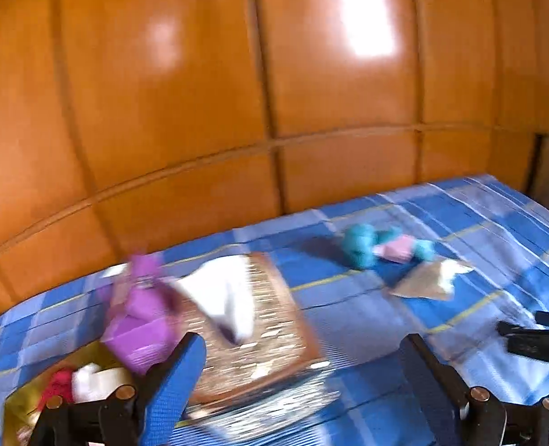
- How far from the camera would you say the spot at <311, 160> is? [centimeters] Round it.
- Depth: 59 cm.
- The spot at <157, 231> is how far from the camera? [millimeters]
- Roughly 557 mm from the viewpoint.
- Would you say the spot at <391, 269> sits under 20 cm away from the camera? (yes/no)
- No
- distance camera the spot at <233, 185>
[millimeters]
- 567 mm or so.
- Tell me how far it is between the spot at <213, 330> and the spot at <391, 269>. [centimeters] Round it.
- Around 31 cm, point to point.
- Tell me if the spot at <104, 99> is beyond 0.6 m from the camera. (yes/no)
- No
